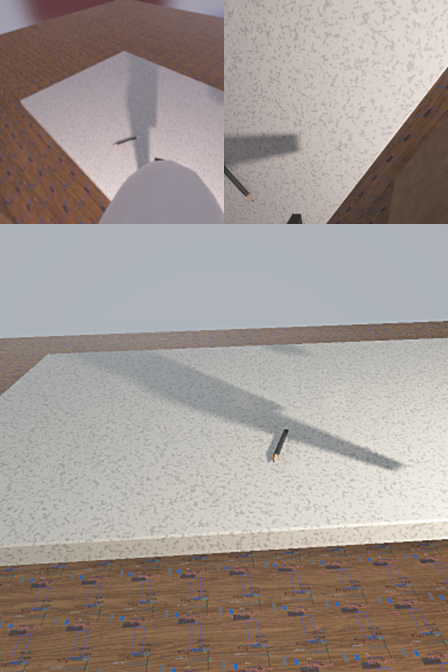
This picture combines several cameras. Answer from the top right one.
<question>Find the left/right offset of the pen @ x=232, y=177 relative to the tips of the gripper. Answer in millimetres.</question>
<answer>left by 210mm</answer>
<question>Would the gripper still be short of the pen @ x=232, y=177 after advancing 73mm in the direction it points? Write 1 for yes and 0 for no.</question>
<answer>1</answer>
